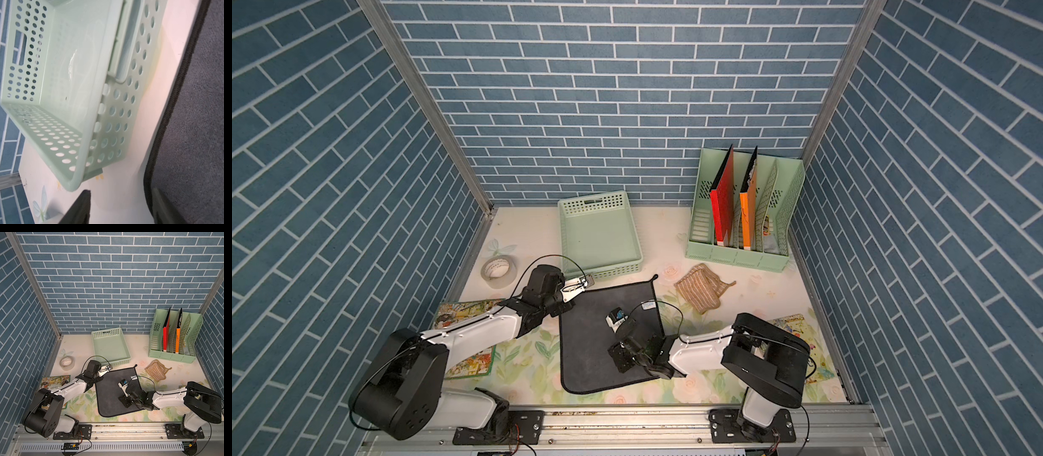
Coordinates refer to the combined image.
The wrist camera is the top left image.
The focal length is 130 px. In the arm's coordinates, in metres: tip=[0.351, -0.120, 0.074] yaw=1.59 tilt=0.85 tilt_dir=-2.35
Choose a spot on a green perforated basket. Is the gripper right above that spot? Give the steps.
Green perforated basket: at (66, 77)
Going straight down, the gripper lands at: (154, 169)
Offset right in the image ≈ -0.178 m
Offset up in the image ≈ 0.139 m
Image right, in the arm's axes = (cos(yaw), sin(yaw)) = (cos(1.59), sin(1.59)) = (-0.019, 1.000)
Image up, in the arm's axes = (-sin(yaw), cos(yaw)) = (-1.000, -0.019)
Move = offset right · image right + offset up · image up = -0.178 · (-0.019, 1.000) + 0.139 · (-1.000, -0.019) = (-0.136, -0.181) m
New position = tip + move = (0.351, -0.120) + (-0.136, -0.181) = (0.215, -0.301) m
Length of the move = √((-0.136)² + (-0.181)²) = 0.226 m
Lined up (within 0.02 m)? 0.226 ≥ 0.02, so no
